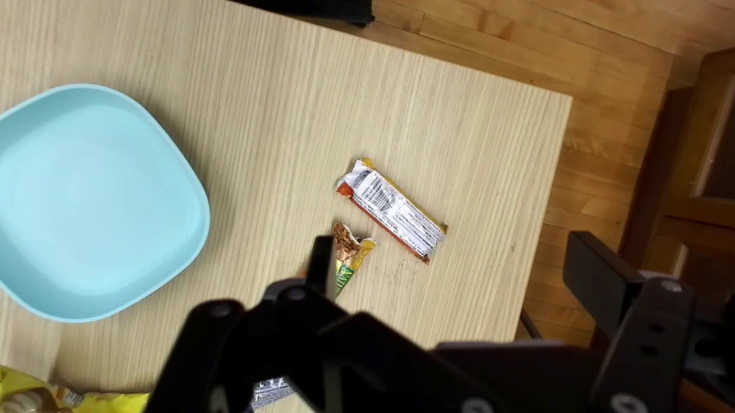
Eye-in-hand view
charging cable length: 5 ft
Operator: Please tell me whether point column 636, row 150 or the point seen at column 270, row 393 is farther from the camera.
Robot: Point column 636, row 150 is farther.
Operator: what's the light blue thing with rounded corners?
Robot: a plate or shallow dish
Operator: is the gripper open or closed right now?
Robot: open
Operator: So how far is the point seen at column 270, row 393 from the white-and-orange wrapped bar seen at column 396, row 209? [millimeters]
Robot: roughly 224 millimetres
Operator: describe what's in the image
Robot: A wrist-camera view of a light wood-grain table with a light blue square dish, a few wrapped snack bars and a yellow package at the lower left, with black gripper parts in the foreground.
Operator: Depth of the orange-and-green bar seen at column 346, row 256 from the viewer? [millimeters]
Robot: Looks like 415 millimetres.
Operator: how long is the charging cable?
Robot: 5 ft
